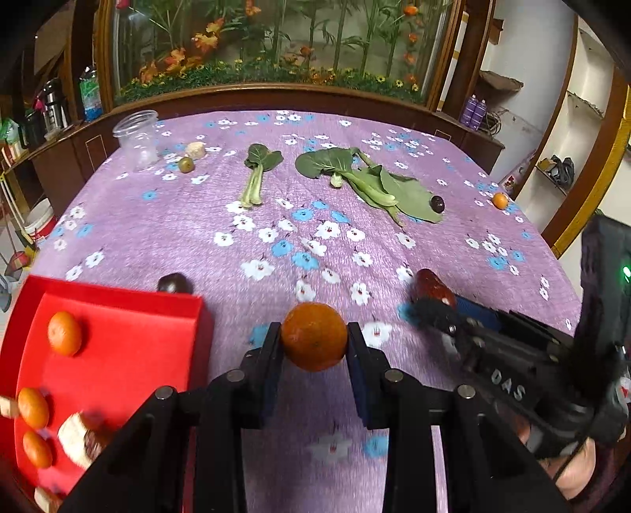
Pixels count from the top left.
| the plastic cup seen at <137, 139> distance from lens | 25.7 centimetres |
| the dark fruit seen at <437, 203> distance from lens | 30.1 centimetres |
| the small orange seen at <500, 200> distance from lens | 35.8 centimetres |
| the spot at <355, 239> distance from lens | 23.9 centimetres |
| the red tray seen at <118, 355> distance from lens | 13.1 centimetres |
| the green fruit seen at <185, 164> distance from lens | 28.3 centimetres |
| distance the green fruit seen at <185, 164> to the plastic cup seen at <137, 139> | 10.5 centimetres |
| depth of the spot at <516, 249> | 29.1 centimetres |
